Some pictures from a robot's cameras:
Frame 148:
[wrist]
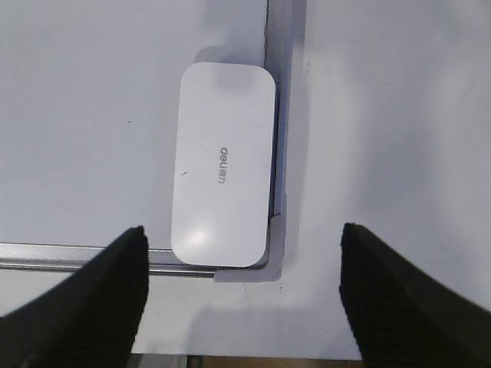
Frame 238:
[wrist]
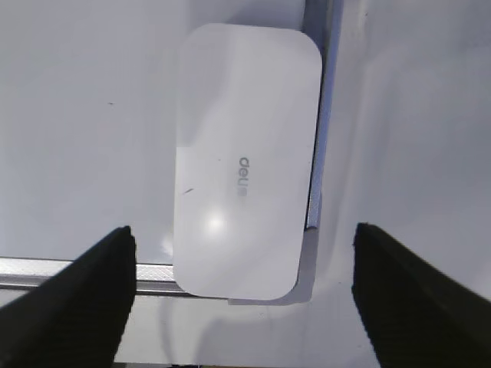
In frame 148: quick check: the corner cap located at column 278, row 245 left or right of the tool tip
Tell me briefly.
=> It's right for the corner cap located at column 278, row 245.
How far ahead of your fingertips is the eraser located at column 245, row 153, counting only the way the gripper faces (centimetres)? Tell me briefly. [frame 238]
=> 5.6 cm.
